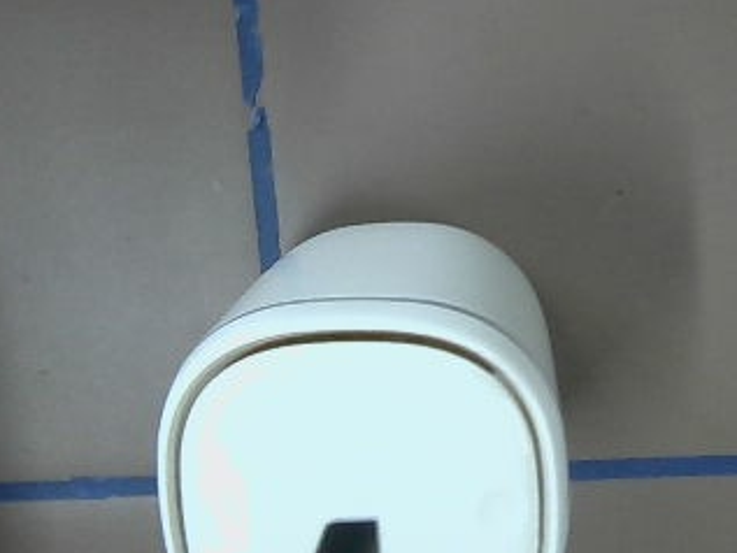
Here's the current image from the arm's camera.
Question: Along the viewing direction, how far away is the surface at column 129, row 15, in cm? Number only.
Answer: 45.4

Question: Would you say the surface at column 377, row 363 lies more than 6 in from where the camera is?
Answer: Yes

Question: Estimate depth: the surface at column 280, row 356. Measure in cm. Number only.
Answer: 34.5

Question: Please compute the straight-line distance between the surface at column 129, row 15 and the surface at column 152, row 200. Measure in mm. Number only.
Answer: 79

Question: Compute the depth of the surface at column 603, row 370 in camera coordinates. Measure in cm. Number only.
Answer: 47.8

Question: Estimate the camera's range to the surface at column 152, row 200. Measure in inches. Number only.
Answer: 18.9

